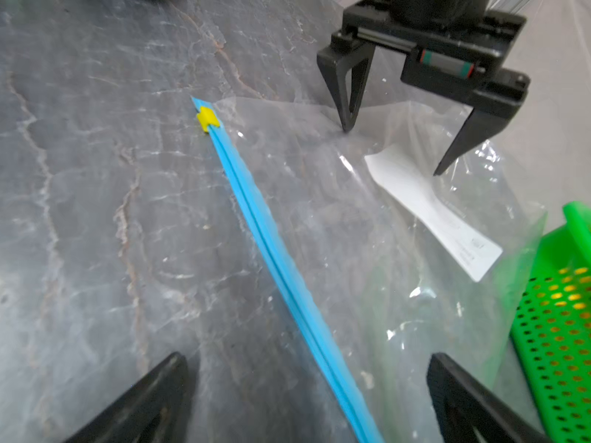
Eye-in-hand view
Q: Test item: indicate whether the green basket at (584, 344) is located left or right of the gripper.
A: That's right.
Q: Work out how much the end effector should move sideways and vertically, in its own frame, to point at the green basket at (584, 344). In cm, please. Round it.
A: Move 23 centimetres right and 9 centimetres down.
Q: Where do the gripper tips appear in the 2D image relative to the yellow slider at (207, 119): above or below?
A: In the 2D image, the gripper tips are below the yellow slider at (207, 119).
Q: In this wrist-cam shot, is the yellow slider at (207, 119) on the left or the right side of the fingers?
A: My answer: left.
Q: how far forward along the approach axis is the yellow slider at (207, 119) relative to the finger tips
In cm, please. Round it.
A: It's 11 centimetres.
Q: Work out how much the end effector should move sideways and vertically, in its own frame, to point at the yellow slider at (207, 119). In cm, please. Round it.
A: You'd move 7 centimetres left and 7 centimetres up.
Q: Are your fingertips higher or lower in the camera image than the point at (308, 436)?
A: The fingertips are higher in the camera image.
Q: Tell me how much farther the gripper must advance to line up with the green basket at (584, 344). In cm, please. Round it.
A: Something like 8 centimetres.
